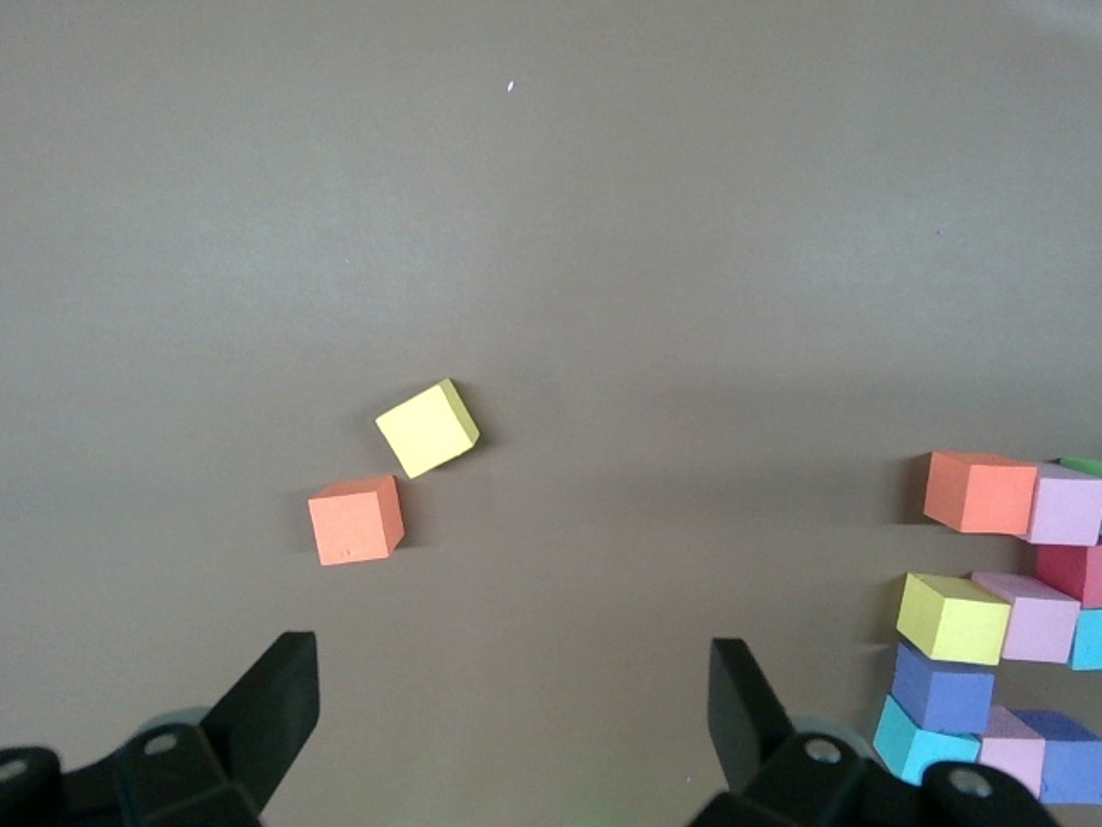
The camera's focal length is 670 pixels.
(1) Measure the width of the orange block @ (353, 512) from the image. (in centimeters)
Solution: Roughly 7.5 cm.
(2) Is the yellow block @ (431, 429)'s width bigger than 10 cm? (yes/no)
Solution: No.
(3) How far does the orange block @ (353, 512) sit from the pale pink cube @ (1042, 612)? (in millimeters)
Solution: Best guess: 614 mm.
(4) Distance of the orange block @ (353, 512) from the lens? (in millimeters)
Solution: Maybe 567 mm.
